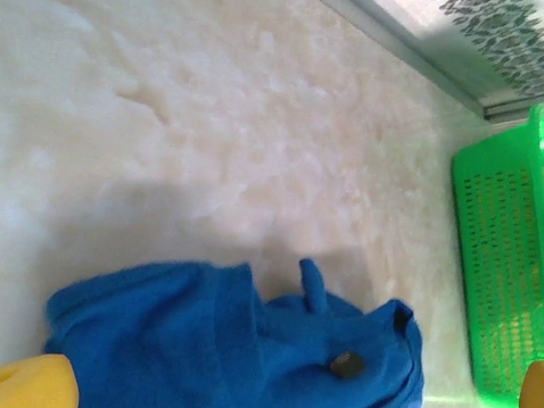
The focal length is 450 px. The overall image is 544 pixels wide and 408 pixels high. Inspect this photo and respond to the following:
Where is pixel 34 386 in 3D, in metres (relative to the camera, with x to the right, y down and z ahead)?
(-0.043, 0.034, 0.083)

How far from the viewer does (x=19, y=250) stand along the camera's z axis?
0.538ft

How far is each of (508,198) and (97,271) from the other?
1.355 ft

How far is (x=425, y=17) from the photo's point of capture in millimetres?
439

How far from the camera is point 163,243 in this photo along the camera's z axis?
20.9 cm

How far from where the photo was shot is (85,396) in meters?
0.149

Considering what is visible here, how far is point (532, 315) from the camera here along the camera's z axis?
1.442ft

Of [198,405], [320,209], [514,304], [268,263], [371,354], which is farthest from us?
[514,304]

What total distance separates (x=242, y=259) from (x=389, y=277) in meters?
0.173

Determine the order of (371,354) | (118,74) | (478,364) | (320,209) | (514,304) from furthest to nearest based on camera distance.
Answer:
(478,364) > (514,304) > (320,209) > (371,354) > (118,74)

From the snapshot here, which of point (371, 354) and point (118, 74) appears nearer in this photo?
point (118, 74)

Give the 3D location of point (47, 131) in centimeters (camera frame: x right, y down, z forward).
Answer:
(-8.6, -2.8, 17.6)

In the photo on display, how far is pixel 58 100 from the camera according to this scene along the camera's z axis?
180 mm

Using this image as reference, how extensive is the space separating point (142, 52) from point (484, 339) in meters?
0.464

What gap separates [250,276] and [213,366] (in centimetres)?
3.7

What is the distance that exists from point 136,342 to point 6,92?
102 mm

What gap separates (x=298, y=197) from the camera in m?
0.289

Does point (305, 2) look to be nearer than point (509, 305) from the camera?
Yes

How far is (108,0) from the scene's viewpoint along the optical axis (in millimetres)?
201

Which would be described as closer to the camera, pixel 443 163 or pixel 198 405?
pixel 198 405

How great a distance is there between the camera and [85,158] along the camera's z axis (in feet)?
0.611

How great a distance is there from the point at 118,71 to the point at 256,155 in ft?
0.296

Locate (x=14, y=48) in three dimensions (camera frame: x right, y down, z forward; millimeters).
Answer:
(-95, -57, 170)
